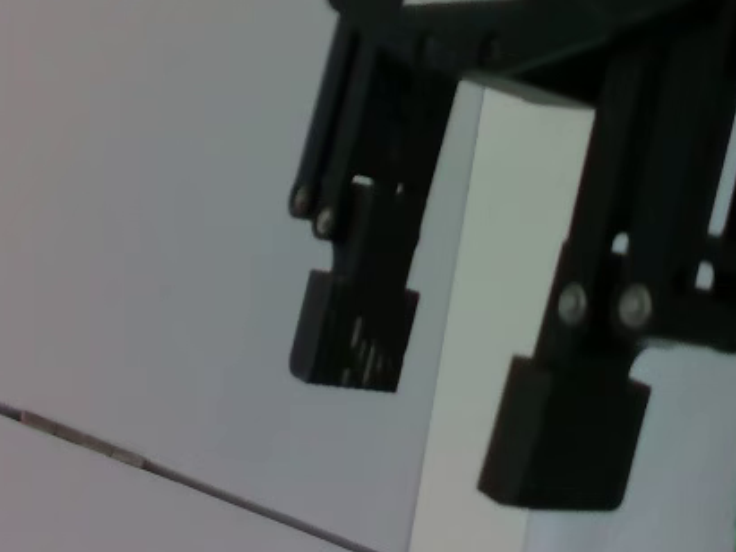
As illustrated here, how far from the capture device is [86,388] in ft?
1.329

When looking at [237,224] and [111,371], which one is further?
[237,224]

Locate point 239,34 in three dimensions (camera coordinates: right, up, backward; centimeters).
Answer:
(-6.1, 11.3, -51.3)

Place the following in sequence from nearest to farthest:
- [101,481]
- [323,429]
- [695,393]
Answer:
1. [695,393]
2. [101,481]
3. [323,429]

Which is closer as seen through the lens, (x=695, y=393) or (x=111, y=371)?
(x=695, y=393)

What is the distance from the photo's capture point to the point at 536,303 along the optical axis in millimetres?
446

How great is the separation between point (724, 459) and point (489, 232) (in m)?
0.210

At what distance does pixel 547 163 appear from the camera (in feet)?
1.609

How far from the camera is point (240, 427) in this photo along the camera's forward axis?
1.420ft

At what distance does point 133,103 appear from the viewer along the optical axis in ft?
1.524

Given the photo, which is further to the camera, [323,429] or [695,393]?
[323,429]

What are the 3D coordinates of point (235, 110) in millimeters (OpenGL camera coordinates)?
(-60, 75, -494)

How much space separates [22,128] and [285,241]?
11.7 cm

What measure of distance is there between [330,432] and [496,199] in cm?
14.2

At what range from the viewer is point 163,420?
0.417 meters

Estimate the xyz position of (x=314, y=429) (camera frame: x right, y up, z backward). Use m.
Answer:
(-0.022, -0.063, -0.451)

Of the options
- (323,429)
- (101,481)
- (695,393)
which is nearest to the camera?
(695,393)

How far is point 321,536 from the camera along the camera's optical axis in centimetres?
43.7

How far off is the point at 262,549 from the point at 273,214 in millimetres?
145

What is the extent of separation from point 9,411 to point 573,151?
251 mm

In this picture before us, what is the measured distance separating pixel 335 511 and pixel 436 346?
9.6 cm

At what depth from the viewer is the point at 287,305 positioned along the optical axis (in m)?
0.468

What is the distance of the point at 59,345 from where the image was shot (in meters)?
0.406
